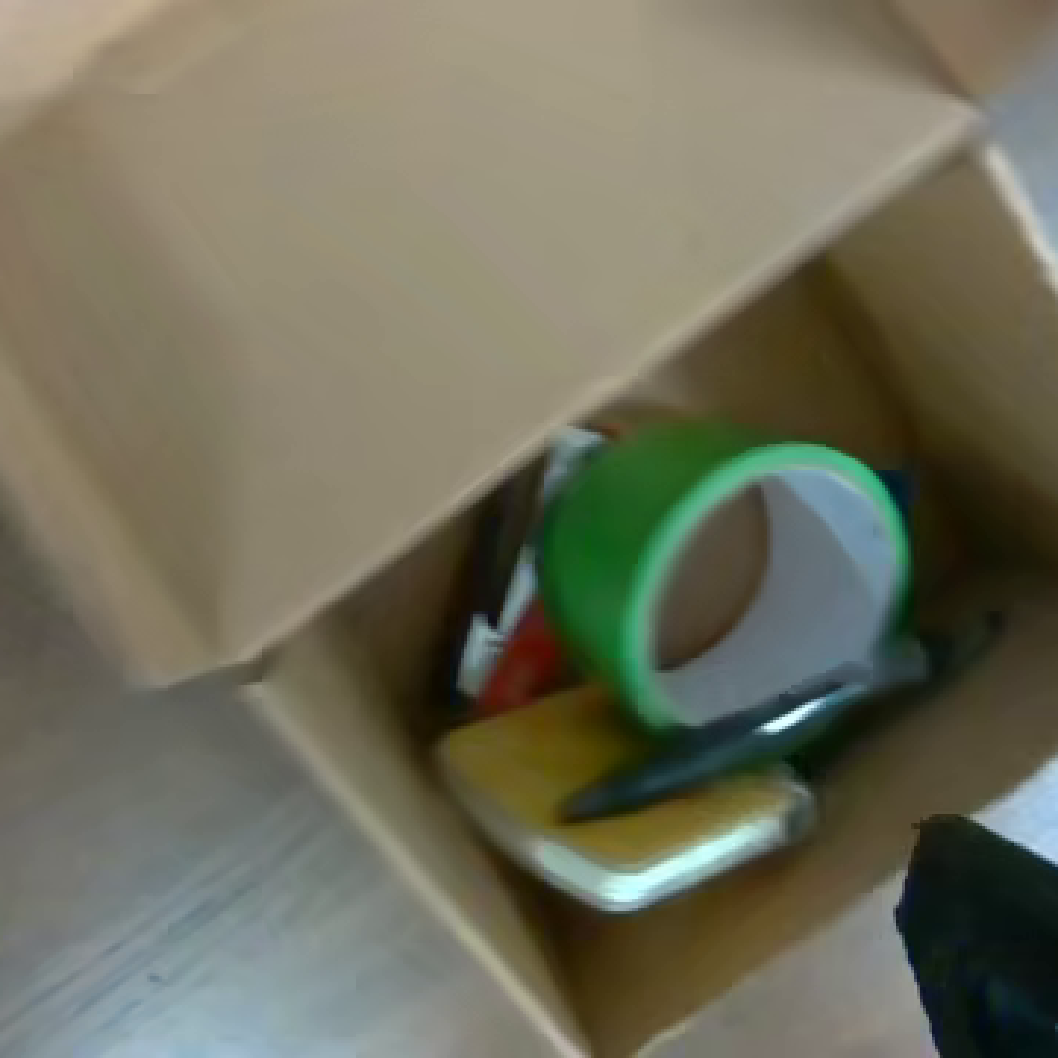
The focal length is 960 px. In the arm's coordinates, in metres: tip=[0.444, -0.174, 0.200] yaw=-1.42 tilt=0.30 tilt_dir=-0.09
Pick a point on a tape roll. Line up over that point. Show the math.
Tape roll: pixel (636, 504)
Spot straight below the gripper: (401, 531)
Error right in the image: about 0.059 m
Error up in the image: about 0.017 m
Image right, in the arm's axes = (cos(yaw), sin(yaw)) = (cos(-1.42), sin(-1.42)) = (0.150, -0.989)
Image up, in the arm's axes = (-sin(yaw), cos(yaw)) = (0.989, 0.150)
Move = error right * image right + error up * image up = 0.059 * (0.150, -0.989) + 0.017 * (0.989, 0.150) = (0.026, -0.056) m
Target = tip + move = (0.444, -0.174) + (0.026, -0.056) = (0.470, -0.230) m
Length of the move = sqrt(0.026^2 + (-0.056)^2) = 0.062 m
Lined up already (within 0.02 m)? 0.062 >= 0.02, so no
